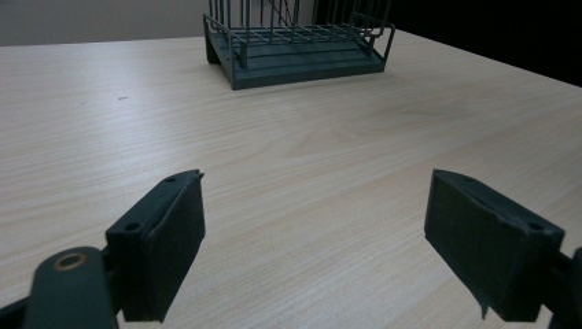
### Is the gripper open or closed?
Open

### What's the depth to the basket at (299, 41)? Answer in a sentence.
The picture puts the basket at (299, 41) at a depth of 40.8cm.

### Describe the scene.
A pale wood-grain tabletop fills most of the view, with a dark wire rack on a solid base standing near its far edge. Two black gripper fingers reach in from the lower left and lower right. Behind the table there is a grey surface on the left and a very dark area on the right.

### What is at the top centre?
A dark wire rack

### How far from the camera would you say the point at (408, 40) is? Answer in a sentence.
The point at (408, 40) lies at roughly 62.9cm from the camera.

